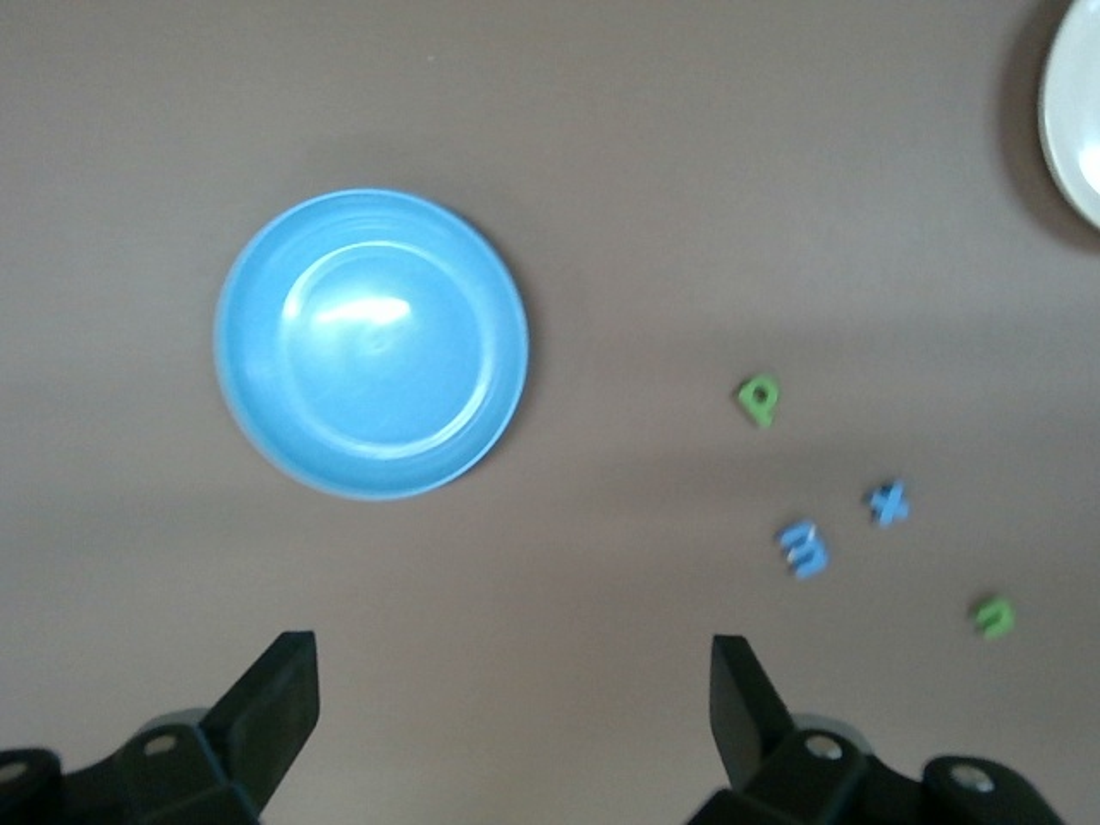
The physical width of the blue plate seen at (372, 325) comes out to 20.0 centimetres.
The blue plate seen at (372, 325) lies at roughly 44.4 centimetres from the camera.
